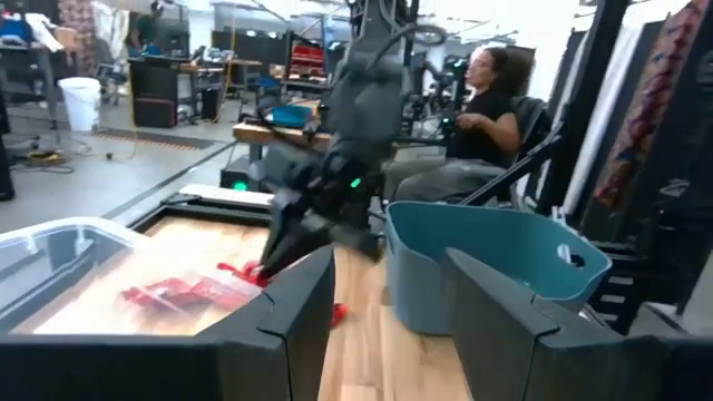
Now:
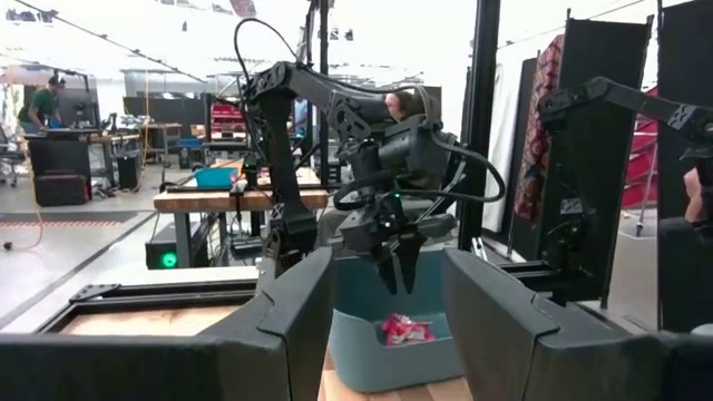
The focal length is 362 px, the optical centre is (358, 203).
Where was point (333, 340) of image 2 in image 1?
[392, 276]
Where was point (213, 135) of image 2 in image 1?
[290, 75]
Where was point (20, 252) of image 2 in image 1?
[118, 163]
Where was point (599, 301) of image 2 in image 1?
[675, 306]
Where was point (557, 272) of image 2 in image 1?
[642, 259]
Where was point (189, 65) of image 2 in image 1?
[275, 5]
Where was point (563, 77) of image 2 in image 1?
[694, 47]
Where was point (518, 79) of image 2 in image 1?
[633, 46]
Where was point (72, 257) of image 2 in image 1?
[159, 174]
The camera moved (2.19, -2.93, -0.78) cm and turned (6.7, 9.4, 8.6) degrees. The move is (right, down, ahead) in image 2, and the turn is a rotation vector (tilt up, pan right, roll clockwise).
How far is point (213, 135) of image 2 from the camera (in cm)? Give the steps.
Match in image 1: (290, 75)
Lens distortion: small
With the camera's turn undone = (290, 75) rotated by (-6.7, -9.4, -8.6) degrees = (214, 132)
Parallax in y = 132 - 135 = -3 px, too small to triangulate
Estimated depth ≈ 330.9 cm
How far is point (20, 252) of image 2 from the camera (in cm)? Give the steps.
Match in image 1: (118, 163)
Lens distortion: small
With the camera's turn undone = (118, 163) rotated by (-6.7, -9.4, -8.6) degrees = (21, 249)
Parallax in y = 249 - 252 = -3 px, too small to triangulate
Estimated depth ≈ 316.2 cm
